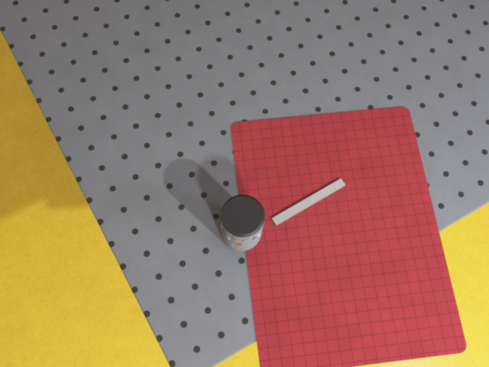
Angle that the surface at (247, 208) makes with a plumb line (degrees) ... 90 degrees
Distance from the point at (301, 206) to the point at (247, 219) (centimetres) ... 16 centimetres
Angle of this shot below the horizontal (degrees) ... 70 degrees
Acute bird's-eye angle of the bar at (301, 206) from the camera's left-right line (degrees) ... 31 degrees
